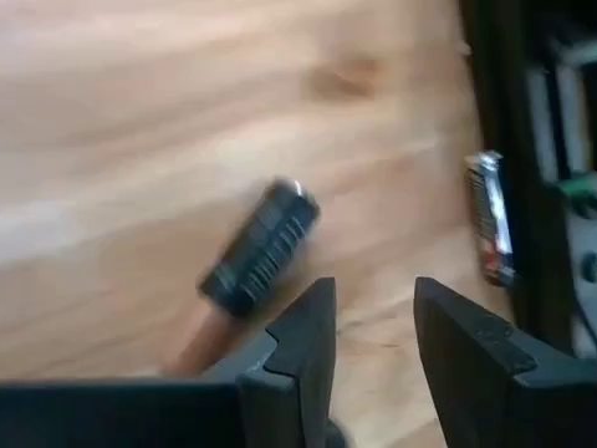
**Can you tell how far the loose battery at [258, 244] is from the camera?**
approximately 104 mm

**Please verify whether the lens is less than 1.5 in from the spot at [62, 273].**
no

